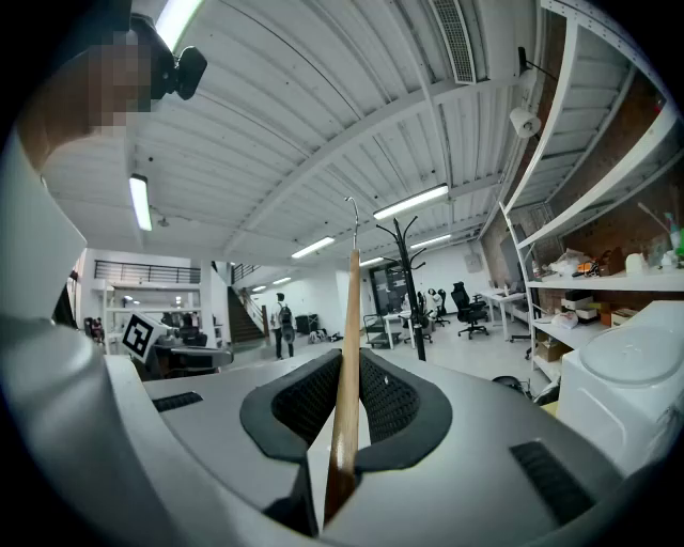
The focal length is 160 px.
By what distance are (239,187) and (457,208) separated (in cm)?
436.4

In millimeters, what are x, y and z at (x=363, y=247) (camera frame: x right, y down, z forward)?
(514, -779, 5173)

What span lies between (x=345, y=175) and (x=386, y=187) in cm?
74.8

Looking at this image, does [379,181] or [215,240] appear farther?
[215,240]

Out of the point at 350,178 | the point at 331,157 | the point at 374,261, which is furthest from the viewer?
the point at 374,261

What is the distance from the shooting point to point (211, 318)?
2862 millimetres

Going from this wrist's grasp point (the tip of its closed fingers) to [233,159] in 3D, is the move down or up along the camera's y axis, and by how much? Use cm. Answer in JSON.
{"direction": "up", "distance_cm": 130.7}

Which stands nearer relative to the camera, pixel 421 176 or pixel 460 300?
pixel 421 176

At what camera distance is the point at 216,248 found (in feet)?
10.691

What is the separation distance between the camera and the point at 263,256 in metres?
4.200

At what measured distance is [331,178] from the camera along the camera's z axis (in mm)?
2062

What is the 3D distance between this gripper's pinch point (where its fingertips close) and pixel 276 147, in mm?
2052

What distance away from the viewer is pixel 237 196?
1954 millimetres

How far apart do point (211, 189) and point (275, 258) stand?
9.559 feet

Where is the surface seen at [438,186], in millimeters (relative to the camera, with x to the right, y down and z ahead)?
(1233, -1158, 1881)

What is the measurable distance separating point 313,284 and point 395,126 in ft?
16.565

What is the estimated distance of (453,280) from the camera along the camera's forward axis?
5.071 metres

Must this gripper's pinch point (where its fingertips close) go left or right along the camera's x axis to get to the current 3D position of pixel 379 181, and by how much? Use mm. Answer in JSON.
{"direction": "right", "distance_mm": 491}

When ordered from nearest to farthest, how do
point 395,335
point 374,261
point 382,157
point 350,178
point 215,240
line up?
point 382,157 < point 350,178 < point 215,240 < point 395,335 < point 374,261

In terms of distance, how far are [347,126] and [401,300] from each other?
4.033m

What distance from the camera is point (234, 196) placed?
6.341 feet

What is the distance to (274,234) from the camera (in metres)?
3.334

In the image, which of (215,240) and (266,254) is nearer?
(215,240)

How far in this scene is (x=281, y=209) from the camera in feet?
8.337

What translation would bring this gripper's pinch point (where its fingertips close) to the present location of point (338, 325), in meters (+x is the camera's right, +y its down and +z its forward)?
(-0.315, 1.721, 5.015)

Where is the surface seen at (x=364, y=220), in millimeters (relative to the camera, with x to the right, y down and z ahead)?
(367, -1102, 3400)

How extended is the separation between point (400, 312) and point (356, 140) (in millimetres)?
3384
